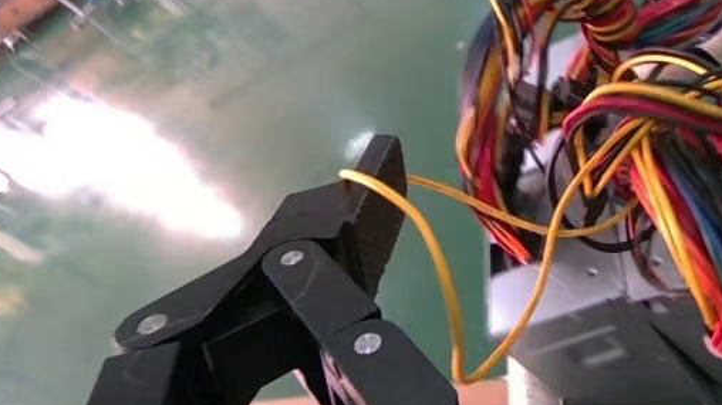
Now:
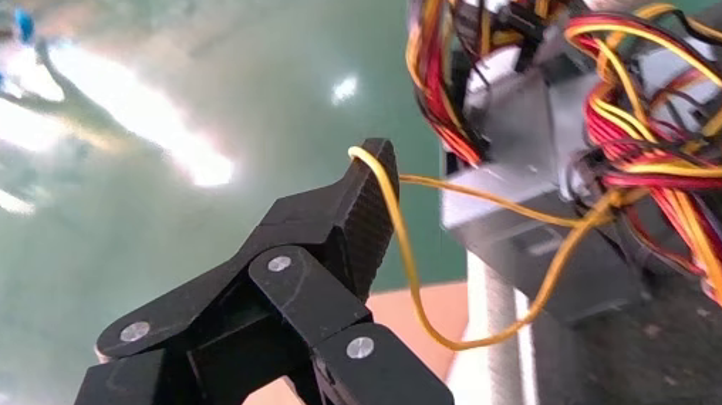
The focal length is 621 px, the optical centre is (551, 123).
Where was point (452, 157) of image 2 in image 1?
[498, 250]
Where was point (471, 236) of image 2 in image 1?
[516, 343]
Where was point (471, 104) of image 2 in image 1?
[522, 190]
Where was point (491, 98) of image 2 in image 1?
[545, 185]
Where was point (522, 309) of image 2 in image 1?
out of view
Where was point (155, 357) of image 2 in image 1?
on the gripper
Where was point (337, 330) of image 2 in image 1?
on the gripper
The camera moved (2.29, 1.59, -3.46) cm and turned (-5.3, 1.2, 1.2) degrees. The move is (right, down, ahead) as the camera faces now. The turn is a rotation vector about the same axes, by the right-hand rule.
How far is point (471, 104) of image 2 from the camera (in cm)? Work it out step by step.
Same point in image 1: (522, 190)
Lens distortion: small
Corrected for the turn = (522, 190) rotated by (5.3, -1.2, -1.2) degrees = (510, 133)
Shift in x = 510 - 471 = 39 px
Pixels from centre = 510 - 551 = -41 px
Depth = (focal length * move right - pixels from centre * move ahead) / shift = (621 * 2.29 - (-41) * (-3.46)) / 39 = (1422.09 - 141.86) / 39 = 1280.23 / 39 = 32.8 cm
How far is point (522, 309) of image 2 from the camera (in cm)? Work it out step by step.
Same point in image 1: out of view, so can't triangulate
Depth by eye ≈ 37.6 cm
